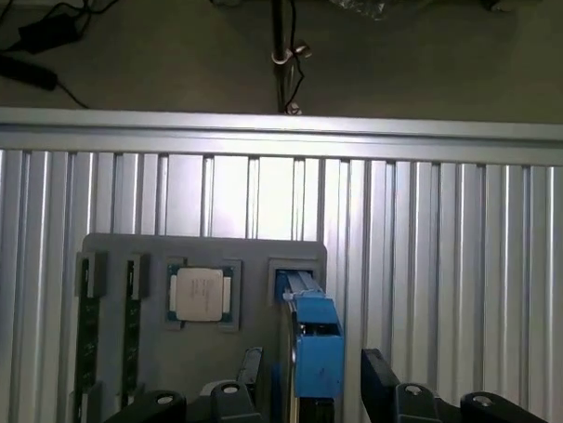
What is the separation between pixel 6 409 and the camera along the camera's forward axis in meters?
0.303

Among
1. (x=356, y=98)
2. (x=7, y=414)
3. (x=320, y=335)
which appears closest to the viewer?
(x=320, y=335)

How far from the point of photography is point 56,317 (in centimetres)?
30.8

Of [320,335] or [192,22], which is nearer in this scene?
[320,335]

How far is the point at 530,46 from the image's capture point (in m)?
1.181

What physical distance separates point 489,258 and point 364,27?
3.486 feet

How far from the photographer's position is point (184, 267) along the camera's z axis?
0.967ft

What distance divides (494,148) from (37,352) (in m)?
0.432

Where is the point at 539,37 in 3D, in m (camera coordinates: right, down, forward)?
(0.842, -0.567, 1.183)

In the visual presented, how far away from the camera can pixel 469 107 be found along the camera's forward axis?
3.796ft

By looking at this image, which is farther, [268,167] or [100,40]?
[100,40]

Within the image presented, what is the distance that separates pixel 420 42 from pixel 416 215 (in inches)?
41.94

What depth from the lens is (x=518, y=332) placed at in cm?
30.9

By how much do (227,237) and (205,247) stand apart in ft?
0.065

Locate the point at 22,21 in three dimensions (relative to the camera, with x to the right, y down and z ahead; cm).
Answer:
(-82.6, -60.5, 116.9)

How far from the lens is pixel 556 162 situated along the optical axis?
0.317 m

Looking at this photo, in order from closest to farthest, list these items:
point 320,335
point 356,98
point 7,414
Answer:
point 320,335
point 7,414
point 356,98

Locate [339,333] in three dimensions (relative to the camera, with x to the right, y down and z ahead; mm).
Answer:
(25, 52, 155)

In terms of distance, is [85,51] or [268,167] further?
[85,51]

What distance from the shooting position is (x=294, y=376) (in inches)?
5.97

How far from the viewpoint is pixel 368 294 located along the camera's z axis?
310mm

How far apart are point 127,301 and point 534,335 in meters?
0.339

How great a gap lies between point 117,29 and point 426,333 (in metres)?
1.276
